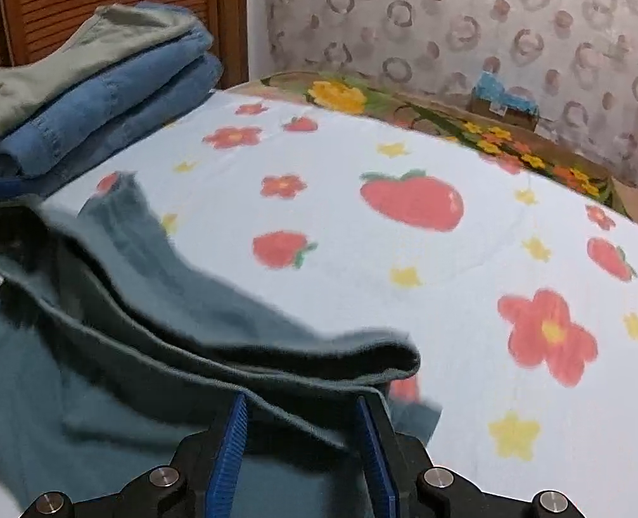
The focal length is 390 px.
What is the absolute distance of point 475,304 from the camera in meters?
0.276

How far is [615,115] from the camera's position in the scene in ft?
5.085

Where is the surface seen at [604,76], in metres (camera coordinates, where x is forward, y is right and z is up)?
(1.481, 1.369, 0.933)

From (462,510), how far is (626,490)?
21.9cm

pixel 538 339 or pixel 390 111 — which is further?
pixel 390 111

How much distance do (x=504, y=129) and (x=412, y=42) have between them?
0.820 metres

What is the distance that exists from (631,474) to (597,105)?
2.033m

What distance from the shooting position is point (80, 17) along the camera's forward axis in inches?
26.92

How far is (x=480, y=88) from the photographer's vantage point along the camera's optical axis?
1.784 meters

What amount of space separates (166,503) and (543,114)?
2182 mm

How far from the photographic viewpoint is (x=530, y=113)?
166.9cm

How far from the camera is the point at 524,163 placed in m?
1.118

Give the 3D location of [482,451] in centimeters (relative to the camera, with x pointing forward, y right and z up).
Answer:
(19.4, 9.1, -10.1)

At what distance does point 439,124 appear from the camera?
4.082 feet

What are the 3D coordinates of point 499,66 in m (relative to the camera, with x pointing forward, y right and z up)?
(1.724, 0.881, 0.965)

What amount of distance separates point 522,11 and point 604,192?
104.2 centimetres

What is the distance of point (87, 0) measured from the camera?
680 millimetres

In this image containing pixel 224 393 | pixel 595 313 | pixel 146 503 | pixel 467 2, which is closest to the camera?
pixel 146 503

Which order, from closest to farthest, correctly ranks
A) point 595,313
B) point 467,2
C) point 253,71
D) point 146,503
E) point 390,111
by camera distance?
1. point 146,503
2. point 595,313
3. point 390,111
4. point 467,2
5. point 253,71

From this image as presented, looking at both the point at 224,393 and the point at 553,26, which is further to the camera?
the point at 553,26

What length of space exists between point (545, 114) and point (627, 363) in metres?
1.915

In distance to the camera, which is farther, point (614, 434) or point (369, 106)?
point (369, 106)

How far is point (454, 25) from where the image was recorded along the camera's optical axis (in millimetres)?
1695
